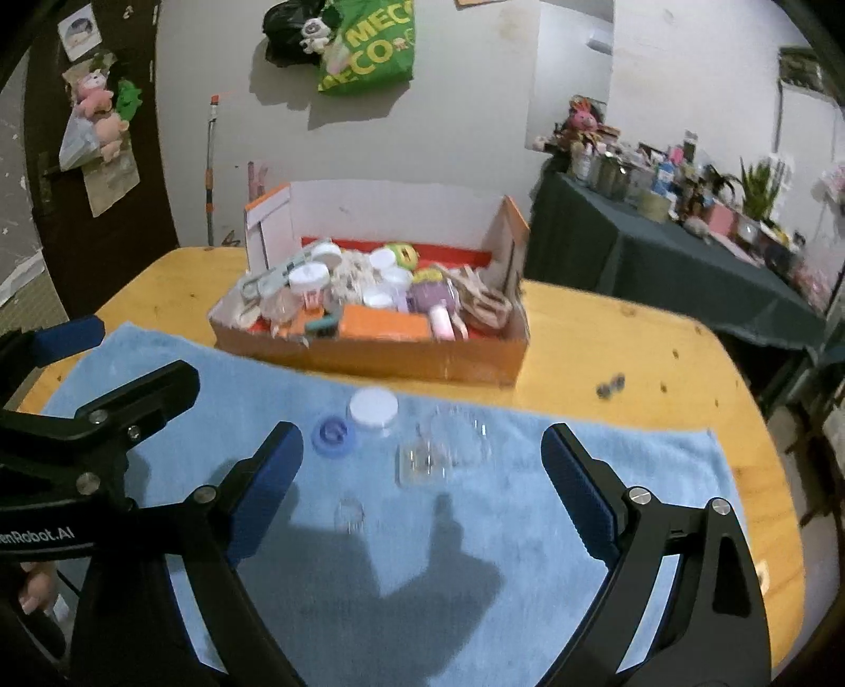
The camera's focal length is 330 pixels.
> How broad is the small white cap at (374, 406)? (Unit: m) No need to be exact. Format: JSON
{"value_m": 0.04}
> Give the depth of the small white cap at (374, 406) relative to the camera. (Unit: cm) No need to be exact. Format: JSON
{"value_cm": 23}
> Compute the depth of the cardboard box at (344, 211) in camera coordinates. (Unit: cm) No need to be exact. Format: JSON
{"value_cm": 39}
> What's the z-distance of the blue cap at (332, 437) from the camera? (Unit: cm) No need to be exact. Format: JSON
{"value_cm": 21}
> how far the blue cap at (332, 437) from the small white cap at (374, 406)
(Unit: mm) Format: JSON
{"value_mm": 38}
